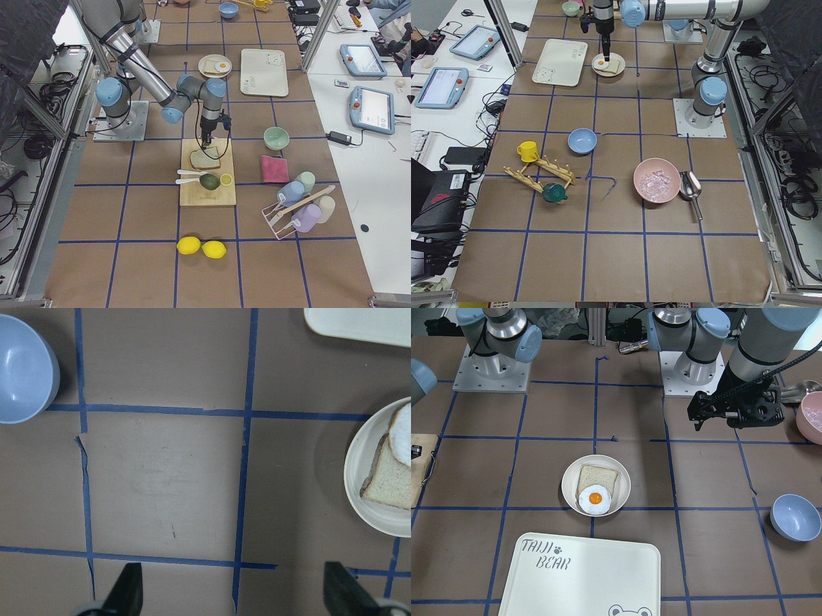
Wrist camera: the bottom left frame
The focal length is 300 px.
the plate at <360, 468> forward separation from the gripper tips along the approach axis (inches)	10.7
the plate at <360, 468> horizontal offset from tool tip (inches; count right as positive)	8.1
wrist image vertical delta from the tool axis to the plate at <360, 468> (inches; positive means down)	-0.8
